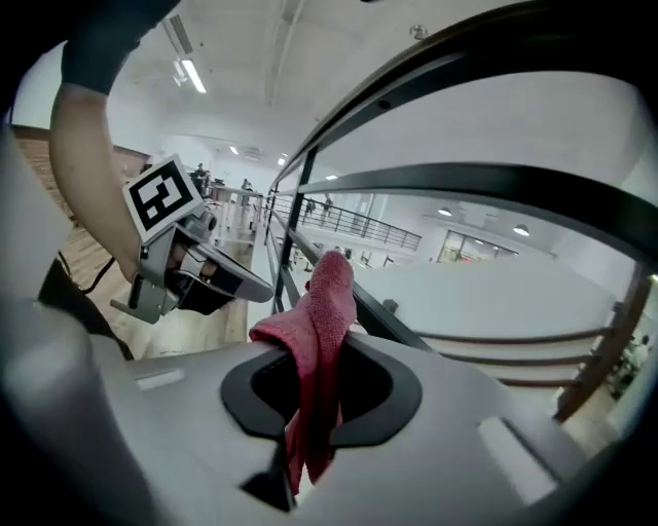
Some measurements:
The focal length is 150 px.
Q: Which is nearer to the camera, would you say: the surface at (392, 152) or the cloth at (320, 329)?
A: cloth at (320, 329)
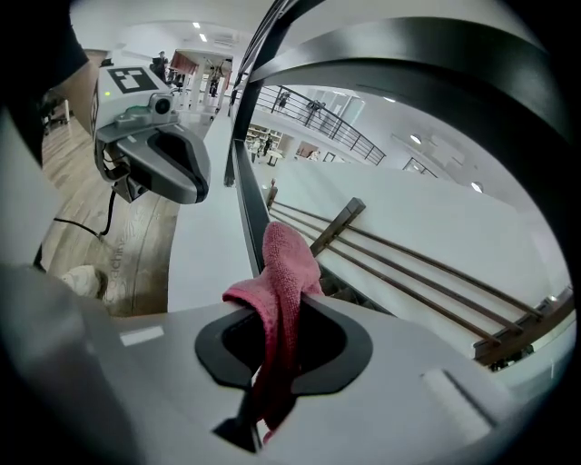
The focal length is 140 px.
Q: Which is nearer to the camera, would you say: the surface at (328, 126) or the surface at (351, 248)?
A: surface at (351, 248)
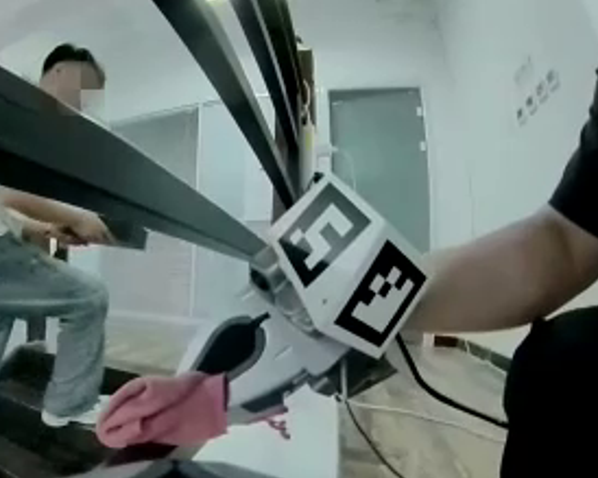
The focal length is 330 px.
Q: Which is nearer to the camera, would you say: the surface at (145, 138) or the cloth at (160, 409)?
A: cloth at (160, 409)
